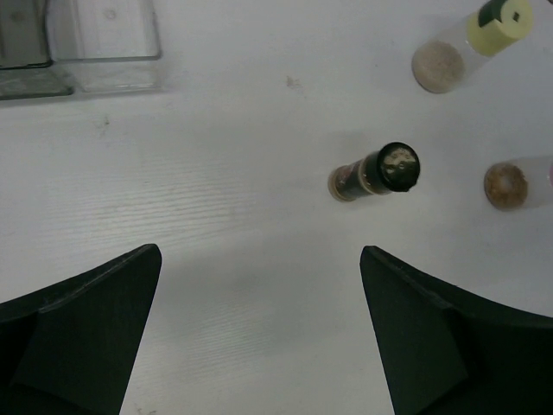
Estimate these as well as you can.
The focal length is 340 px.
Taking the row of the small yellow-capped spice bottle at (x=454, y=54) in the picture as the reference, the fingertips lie below it.
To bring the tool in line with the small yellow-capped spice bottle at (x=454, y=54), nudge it right.
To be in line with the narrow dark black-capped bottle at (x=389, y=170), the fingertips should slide 10 centimeters to the right.
